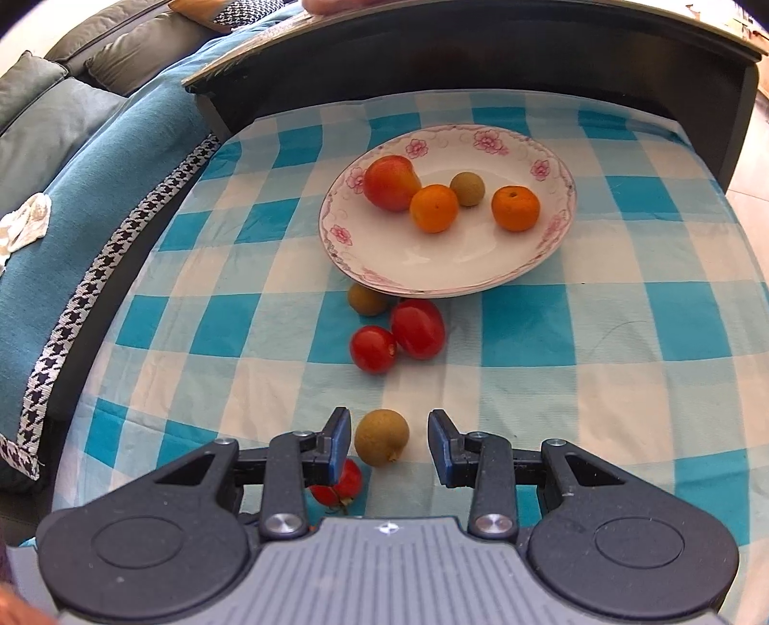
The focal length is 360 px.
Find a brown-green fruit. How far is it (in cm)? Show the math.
Location: (383, 431)
Endpoints: (358, 425), (402, 449)
Span in the image = √((402 − 358)² + (449 − 425)²) = 50 px
Physical span ≈ 2.6 cm
Distance from the camera = focal length × physical span / span in the image = 360 × 2.6 / 50 = 18.7 cm
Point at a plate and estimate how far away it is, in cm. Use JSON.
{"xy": [380, 248], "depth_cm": 25.2}
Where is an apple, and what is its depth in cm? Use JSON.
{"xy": [390, 183], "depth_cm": 24.2}
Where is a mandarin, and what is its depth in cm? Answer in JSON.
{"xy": [514, 205], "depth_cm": 21.1}
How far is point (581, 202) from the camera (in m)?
0.232
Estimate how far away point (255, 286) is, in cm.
27.8
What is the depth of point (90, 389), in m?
0.262
